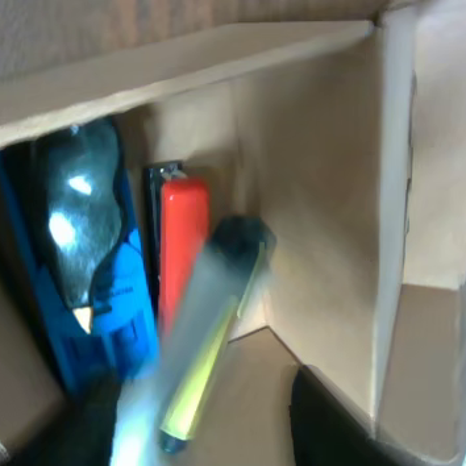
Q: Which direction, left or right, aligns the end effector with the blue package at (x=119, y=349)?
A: left
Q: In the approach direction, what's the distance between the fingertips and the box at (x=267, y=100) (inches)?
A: 5.3 in
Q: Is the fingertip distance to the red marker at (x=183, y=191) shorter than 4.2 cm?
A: no
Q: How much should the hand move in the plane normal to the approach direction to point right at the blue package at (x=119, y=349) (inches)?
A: left: 1.6 in; down: 3.0 in
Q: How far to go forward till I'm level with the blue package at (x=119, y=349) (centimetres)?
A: 10.1 cm
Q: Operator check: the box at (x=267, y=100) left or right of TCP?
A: right
